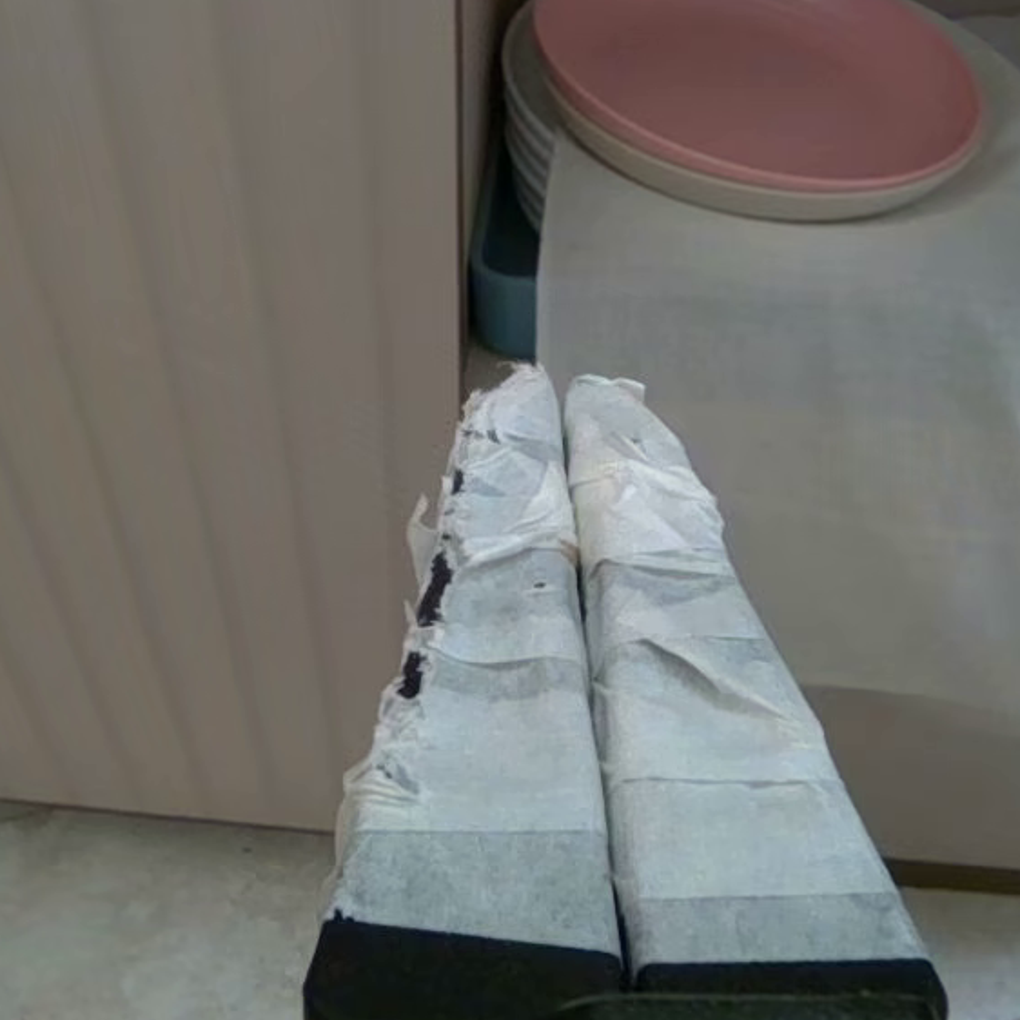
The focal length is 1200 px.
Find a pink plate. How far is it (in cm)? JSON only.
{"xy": [745, 62], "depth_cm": 56.3}
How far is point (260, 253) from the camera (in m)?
0.450
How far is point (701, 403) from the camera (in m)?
0.502
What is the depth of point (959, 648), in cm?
57.2
